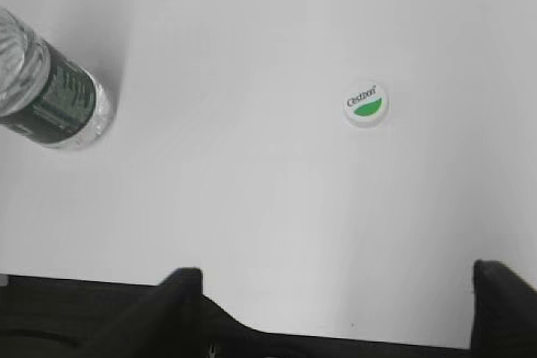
[request] Report the distance the dark green label at (60, 110) lies ahead of the fingertips along the gripper's heading.
A: 533 millimetres
B: 225 millimetres
C: 820 millimetres
D: 346 millimetres
[reply] B
[request] Measure the sideways offset of the dark green label at (60, 110) from the jaws.
A: 163 millimetres to the left
B: 163 millimetres to the right
[reply] A
[request] The bottle at (44, 97), left of the hand or right of it?
A: right
B: left
[reply] B
[request] In gripper-forward terms, how far away is the bottle at (44, 97) from the tips?
A: 212 millimetres
B: 139 millimetres
C: 323 millimetres
[reply] A
